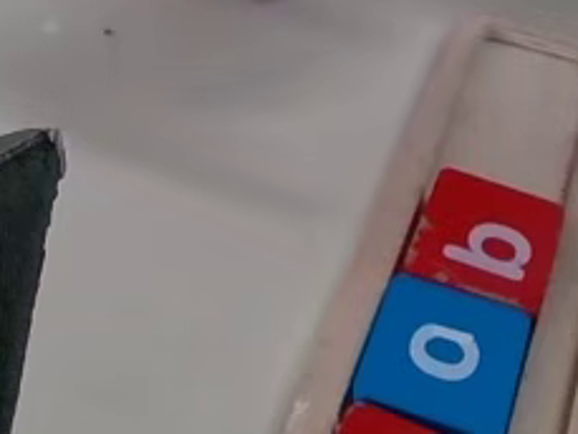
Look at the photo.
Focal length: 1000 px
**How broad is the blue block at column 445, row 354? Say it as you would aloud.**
three centimetres

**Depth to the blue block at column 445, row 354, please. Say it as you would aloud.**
twenty centimetres

